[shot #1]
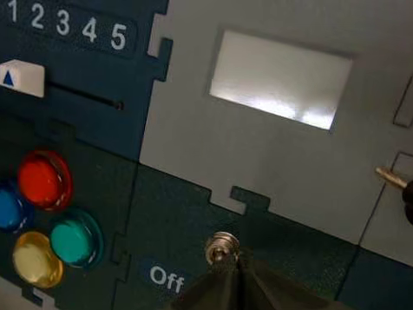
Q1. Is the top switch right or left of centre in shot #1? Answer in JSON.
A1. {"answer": "left"}

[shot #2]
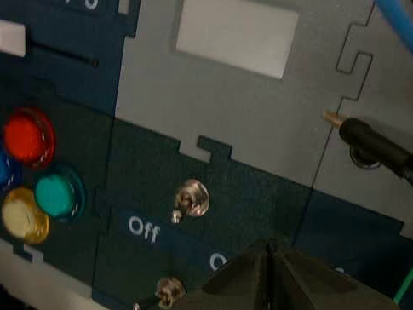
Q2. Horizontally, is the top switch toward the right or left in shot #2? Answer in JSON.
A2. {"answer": "left"}

